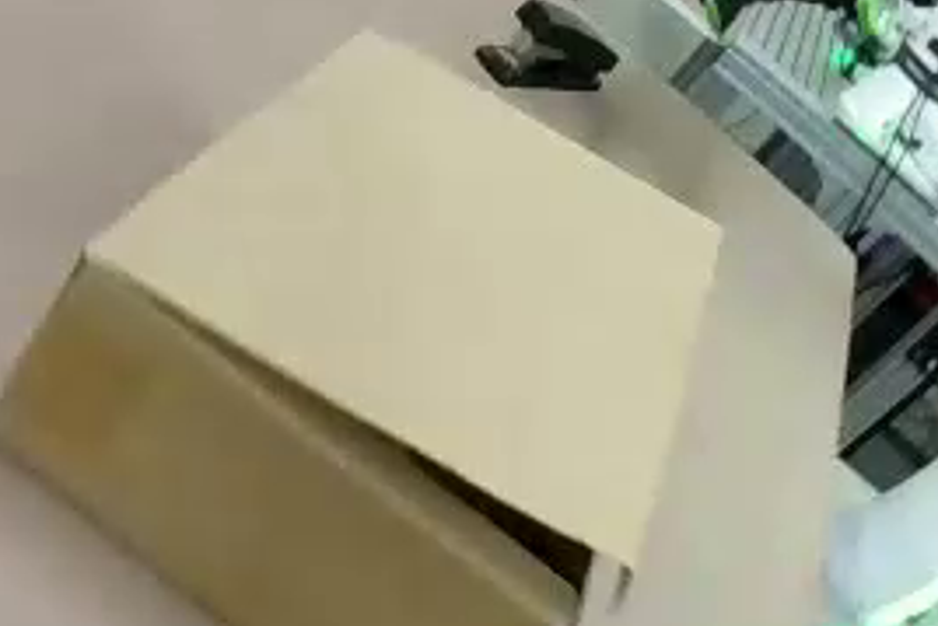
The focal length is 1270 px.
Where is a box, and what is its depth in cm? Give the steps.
Pixel: (362, 379)
Endpoints: (154, 192), (638, 549)
Apparent span = √((638 - 154)² + (549 - 192)²) = 601 px
Physical span ≈ 18.1 cm
Depth = focal length × physical span / apparent span = 1270 × 18.1 / 601 = 38.2 cm
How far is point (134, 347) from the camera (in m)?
0.36
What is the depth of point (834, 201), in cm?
185.3
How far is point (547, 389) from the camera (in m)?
0.40
